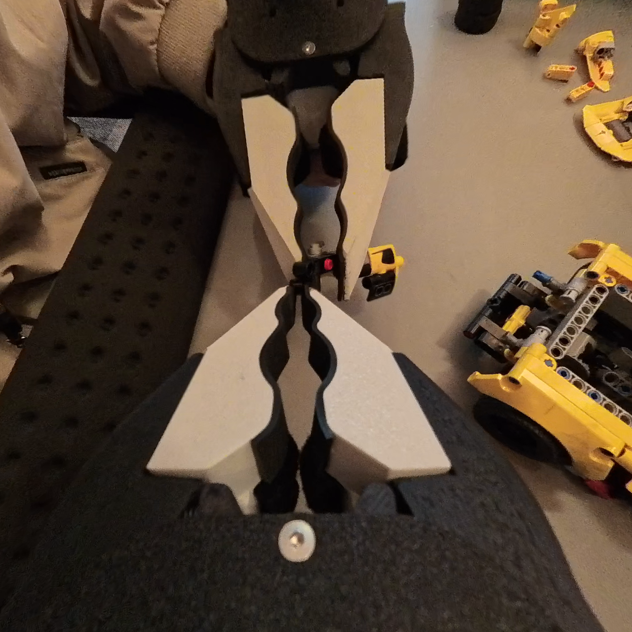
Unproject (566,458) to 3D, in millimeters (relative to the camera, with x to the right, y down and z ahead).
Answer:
(125, 72, 158)

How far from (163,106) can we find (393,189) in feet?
0.717

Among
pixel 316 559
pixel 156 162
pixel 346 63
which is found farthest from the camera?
pixel 156 162

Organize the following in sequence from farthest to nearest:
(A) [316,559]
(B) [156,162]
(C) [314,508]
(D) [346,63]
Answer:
(B) [156,162], (C) [314,508], (D) [346,63], (A) [316,559]

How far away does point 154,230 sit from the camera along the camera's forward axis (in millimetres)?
229

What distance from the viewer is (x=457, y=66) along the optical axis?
331 mm

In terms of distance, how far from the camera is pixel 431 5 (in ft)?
1.223

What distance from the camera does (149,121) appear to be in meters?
0.273

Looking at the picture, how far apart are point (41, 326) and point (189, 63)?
21.9 cm

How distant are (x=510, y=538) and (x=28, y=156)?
1.223ft

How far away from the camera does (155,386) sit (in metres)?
0.189

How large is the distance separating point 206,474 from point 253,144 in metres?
0.144

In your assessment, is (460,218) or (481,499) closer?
(481,499)

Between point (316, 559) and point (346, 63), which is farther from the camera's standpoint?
point (346, 63)

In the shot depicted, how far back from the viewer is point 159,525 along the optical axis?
0.052 meters

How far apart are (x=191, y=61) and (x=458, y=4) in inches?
12.93

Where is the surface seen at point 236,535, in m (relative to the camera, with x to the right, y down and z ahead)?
(-0.013, 0.036, 0.048)

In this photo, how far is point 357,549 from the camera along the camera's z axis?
0.047 metres

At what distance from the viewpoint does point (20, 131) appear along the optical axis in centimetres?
22.4

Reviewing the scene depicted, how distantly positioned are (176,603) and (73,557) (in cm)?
2.2

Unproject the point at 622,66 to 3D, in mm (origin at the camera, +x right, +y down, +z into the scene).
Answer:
(298, -242, 327)

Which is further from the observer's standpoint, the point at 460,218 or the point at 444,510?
the point at 460,218

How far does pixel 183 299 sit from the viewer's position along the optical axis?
0.215 meters
